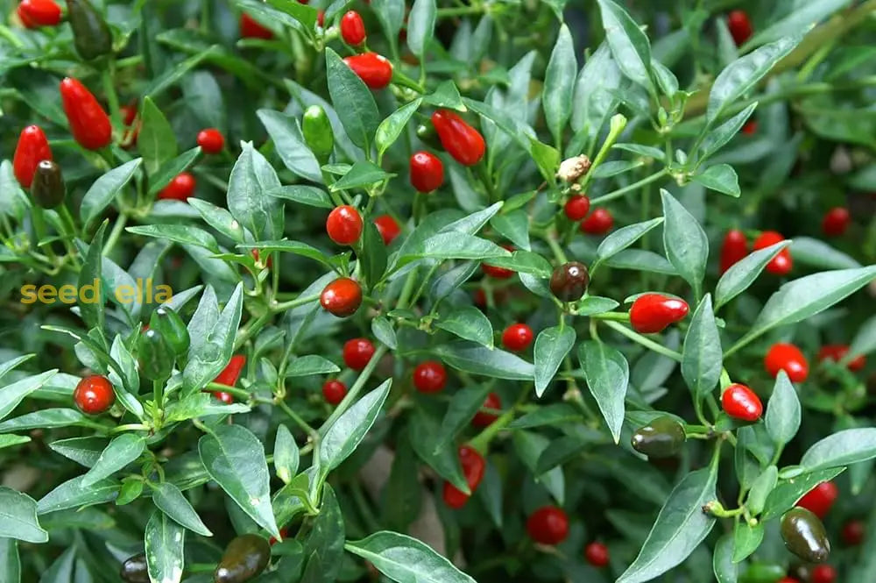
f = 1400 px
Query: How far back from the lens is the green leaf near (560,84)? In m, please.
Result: about 0.42 m
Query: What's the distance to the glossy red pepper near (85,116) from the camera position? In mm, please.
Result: about 416 mm
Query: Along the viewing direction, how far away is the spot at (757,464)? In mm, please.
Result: about 390 mm
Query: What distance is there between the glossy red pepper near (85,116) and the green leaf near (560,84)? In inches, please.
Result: about 6 in
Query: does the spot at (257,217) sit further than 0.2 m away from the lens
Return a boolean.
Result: true
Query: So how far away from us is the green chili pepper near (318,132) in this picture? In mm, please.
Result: about 377 mm
